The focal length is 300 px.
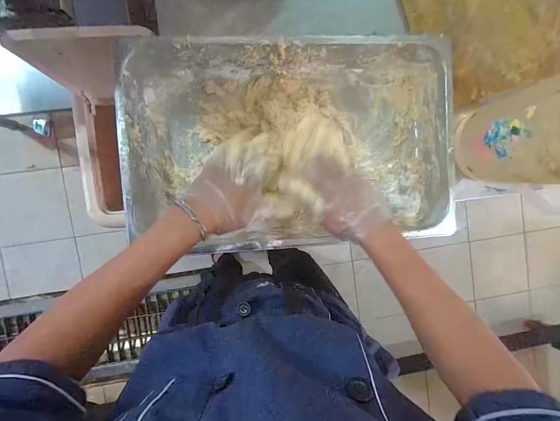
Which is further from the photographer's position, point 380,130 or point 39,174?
point 39,174

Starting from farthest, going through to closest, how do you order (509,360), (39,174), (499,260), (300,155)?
1. (499,260)
2. (39,174)
3. (300,155)
4. (509,360)

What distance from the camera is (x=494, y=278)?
5.024 ft

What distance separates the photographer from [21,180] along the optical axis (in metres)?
1.310

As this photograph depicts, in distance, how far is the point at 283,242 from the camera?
476 millimetres

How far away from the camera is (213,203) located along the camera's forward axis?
0.384m

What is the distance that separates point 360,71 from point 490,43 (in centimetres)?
25.5

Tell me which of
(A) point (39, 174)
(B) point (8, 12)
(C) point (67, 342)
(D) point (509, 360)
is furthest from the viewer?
(A) point (39, 174)

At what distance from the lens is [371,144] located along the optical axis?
550 mm

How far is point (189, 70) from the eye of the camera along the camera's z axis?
1.614 ft

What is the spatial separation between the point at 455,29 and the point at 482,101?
5.53 inches

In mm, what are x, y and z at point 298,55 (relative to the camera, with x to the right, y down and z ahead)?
(30, -249, 484)

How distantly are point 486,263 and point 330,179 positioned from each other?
1496 mm

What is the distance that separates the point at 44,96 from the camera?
3.999ft

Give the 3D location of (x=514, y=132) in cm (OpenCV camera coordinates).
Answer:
(33.9, -11.2, 43.2)

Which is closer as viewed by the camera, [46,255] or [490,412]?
[490,412]

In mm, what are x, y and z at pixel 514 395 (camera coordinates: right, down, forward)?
(232, 182, 296)

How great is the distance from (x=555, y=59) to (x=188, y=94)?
677 mm

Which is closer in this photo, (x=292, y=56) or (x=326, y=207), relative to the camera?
(x=326, y=207)

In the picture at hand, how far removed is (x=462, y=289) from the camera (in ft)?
5.003

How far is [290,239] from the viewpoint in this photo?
47.7cm

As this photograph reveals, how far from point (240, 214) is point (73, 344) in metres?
0.234

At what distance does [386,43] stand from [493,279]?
60.36 inches
